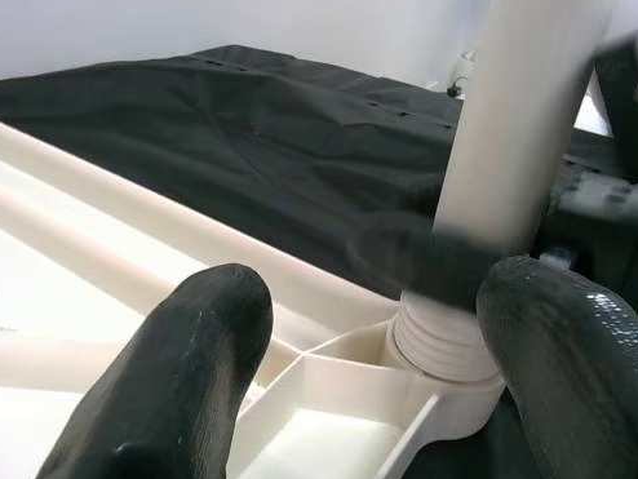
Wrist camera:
Checking the surface at (10, 94) against the surface at (544, 176), the farther from the camera turns out to be the surface at (10, 94).
Of the surface at (375, 332) and the surface at (499, 118), the one with the larger depth is the surface at (375, 332).
The 3D distance between the surface at (375, 332) and the leg socket at (442, 341) comes to 33 millimetres.
The distance from the camera to the leg socket at (442, 341) is 184 millimetres.
The direct distance between the surface at (10, 94) and the surface at (328, 238) works out to 301 millimetres.
In camera coordinates, the surface at (328, 238) has a depth of 308 millimetres.
